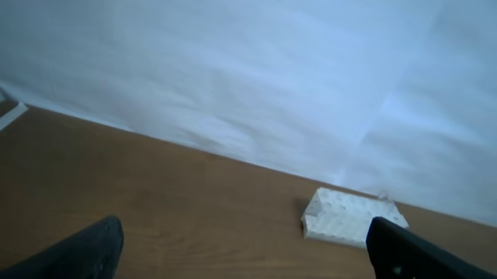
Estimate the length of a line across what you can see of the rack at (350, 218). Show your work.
True size ≈ 10.3 cm
Edge pixels: (350, 245), (359, 196)
Size in pixels = sqrt((359 - 350)^2 + (245 - 196)^2) = 50 px
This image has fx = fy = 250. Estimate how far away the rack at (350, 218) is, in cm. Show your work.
Depth = focal length * true size / size in pixels = 250 * 10.3 / 50 = 51.5 cm
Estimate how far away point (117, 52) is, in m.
0.549
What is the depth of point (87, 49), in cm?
55.2
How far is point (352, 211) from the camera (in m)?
0.479
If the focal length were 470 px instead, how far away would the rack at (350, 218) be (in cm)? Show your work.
Depth = focal length * true size / size in pixels = 470 * 10.3 / 50 = 96.8 cm
